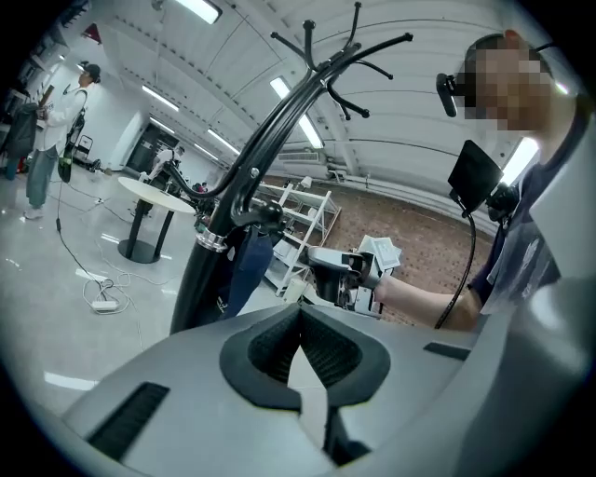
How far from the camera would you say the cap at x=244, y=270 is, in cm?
24 centimeters.

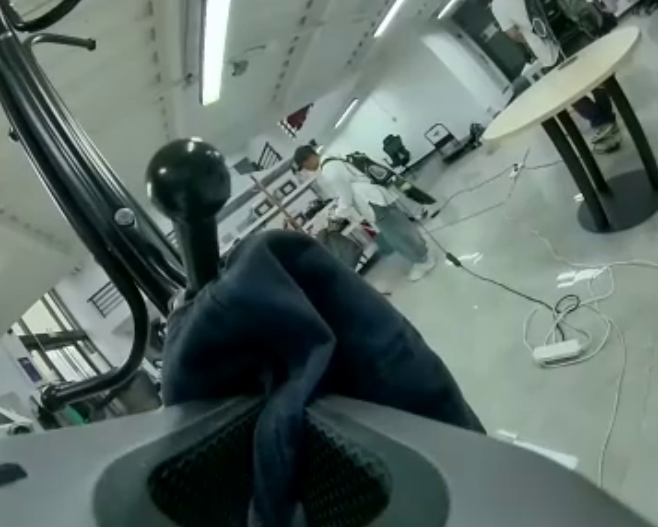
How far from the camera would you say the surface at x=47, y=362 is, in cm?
352 centimeters.

